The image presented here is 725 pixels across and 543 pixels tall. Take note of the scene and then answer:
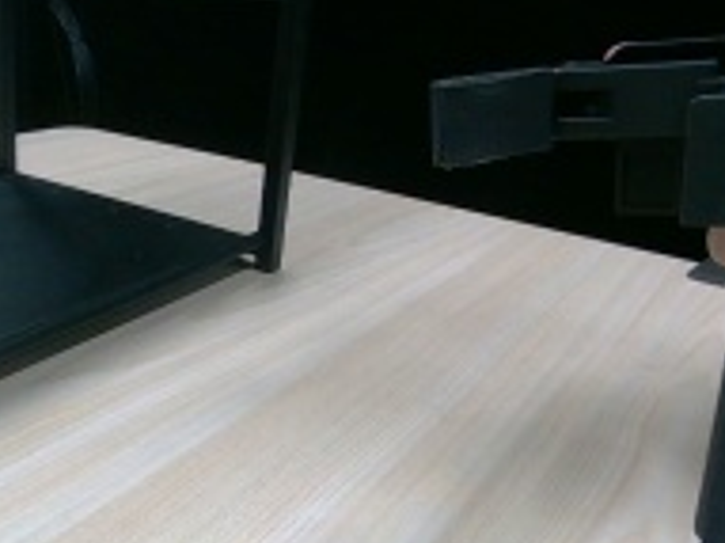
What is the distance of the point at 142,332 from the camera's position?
1.092ft

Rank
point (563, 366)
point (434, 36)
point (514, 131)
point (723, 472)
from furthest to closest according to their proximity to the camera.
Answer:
point (434, 36)
point (563, 366)
point (514, 131)
point (723, 472)

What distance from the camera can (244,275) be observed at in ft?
1.341

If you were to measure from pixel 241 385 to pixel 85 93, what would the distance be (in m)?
1.140

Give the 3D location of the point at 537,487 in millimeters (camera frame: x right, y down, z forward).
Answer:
(55, 70, 272)

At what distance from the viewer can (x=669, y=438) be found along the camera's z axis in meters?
0.316

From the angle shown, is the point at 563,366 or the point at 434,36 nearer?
the point at 563,366

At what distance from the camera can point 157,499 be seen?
23.5cm

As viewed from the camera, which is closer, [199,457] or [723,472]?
[723,472]

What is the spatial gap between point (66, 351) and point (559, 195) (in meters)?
0.817

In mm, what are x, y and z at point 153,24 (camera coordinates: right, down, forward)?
(-315, -371, 1228)

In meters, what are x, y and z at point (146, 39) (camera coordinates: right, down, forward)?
(-0.330, -0.352, 1.237)

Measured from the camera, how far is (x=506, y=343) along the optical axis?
385mm

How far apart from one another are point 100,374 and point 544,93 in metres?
0.180

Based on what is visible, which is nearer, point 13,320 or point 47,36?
point 13,320

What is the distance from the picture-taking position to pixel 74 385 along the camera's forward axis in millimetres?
286

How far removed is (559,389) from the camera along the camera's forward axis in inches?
13.59

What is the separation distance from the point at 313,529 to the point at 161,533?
0.143ft

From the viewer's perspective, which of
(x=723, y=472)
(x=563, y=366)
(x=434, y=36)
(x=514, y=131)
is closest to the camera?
(x=723, y=472)

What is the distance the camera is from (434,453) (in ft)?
0.933

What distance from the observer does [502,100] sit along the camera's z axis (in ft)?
0.797

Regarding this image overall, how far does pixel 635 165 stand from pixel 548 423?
10.1 cm

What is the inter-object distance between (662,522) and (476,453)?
60 millimetres
